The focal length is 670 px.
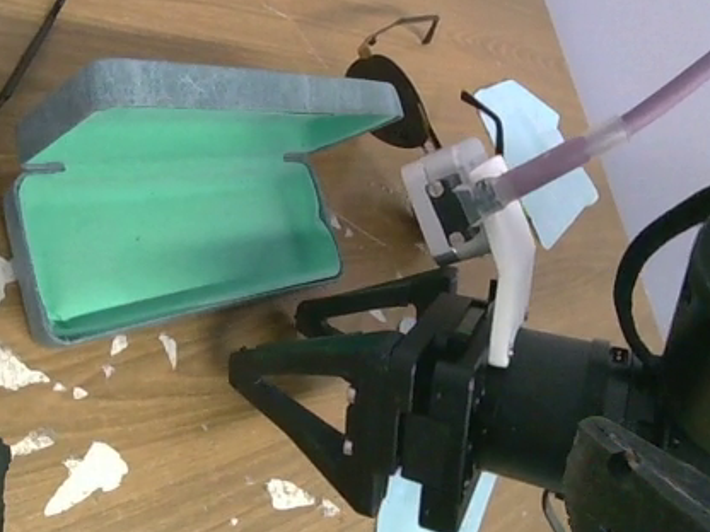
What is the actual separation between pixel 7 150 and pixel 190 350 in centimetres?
11.1

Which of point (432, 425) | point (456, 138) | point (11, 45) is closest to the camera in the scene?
point (432, 425)

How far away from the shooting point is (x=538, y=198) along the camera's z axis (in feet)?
1.89

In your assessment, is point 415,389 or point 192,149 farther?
point 192,149

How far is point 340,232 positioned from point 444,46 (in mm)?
229

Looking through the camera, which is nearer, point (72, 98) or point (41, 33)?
point (72, 98)

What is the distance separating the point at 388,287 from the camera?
30.9cm

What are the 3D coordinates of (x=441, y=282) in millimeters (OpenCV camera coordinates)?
(37, 7, 301)

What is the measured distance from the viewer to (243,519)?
0.29 m

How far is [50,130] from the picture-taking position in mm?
208

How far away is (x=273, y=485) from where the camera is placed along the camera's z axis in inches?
11.90

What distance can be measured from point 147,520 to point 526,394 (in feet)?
0.49

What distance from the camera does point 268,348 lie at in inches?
10.34

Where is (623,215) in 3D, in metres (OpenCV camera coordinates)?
(0.288, -0.055, 0.755)

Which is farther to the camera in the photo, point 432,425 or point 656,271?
point 656,271

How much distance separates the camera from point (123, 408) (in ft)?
0.84

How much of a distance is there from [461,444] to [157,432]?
0.395 feet

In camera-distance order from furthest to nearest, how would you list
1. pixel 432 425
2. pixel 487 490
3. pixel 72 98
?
pixel 487 490 → pixel 432 425 → pixel 72 98

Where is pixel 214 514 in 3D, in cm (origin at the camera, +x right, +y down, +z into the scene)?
(-5.8, 10.2, 27.6)

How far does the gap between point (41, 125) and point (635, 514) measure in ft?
0.66

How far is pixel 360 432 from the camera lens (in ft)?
0.78

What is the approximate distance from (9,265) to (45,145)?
5.2 centimetres

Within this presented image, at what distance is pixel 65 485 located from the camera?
233mm
